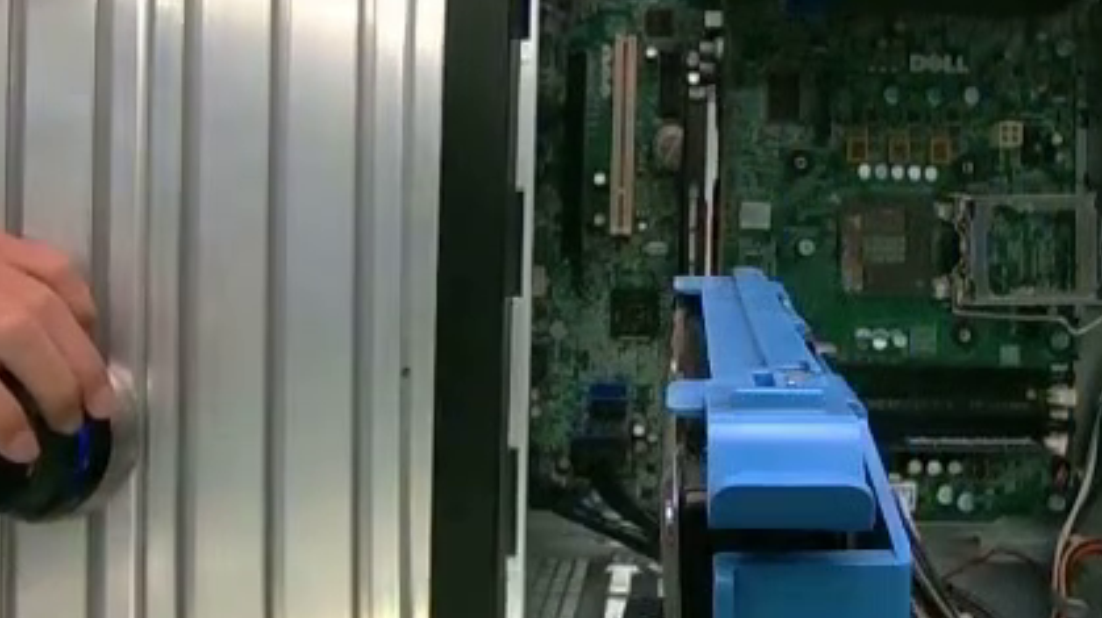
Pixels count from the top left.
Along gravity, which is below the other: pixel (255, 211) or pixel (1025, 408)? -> pixel (255, 211)
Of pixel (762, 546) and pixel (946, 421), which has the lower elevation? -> pixel (946, 421)
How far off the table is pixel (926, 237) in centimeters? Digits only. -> 1.9
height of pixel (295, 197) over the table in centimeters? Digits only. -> 0.0
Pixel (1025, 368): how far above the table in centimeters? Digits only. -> 2.3
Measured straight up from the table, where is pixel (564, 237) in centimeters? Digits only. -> 2.1
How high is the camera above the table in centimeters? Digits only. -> 47.9
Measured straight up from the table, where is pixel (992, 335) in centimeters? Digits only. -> 1.7
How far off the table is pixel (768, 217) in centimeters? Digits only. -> 1.9
